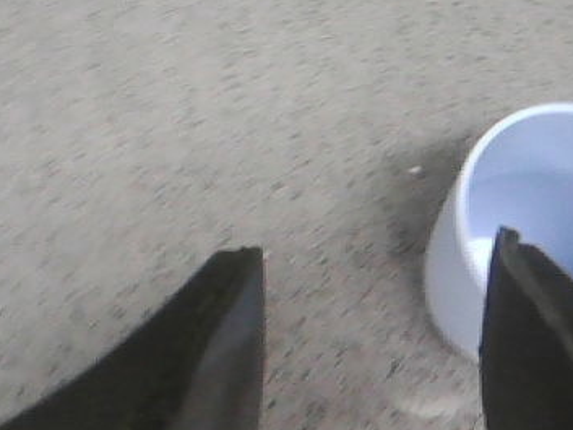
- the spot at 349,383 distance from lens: 31.8 centimetres.
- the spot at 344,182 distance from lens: 34.4 centimetres.
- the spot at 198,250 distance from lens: 33.2 centimetres.
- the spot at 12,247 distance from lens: 32.9 centimetres.
